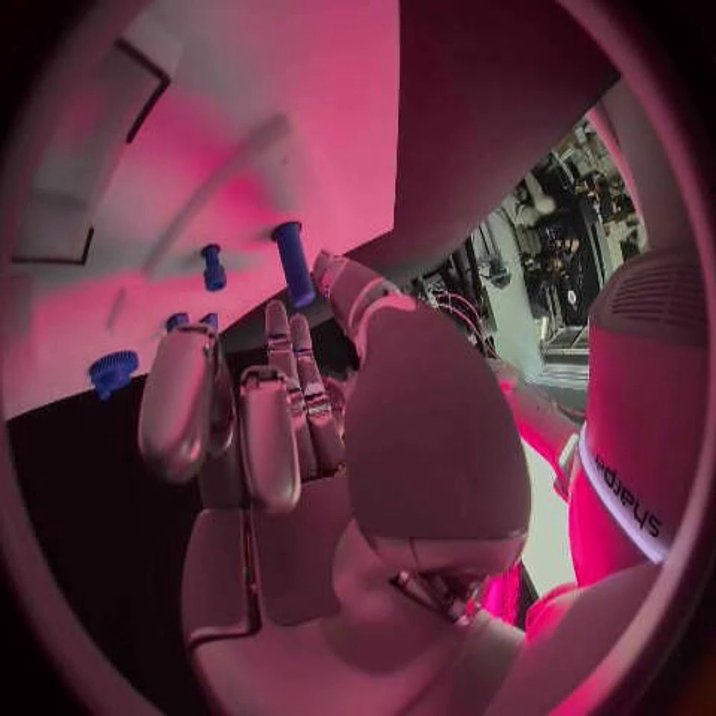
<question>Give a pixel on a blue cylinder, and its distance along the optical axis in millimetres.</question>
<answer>291,261, 117 mm</answer>
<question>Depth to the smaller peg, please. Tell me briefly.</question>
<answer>The smaller peg has a depth from the camera of 95 mm.</answer>
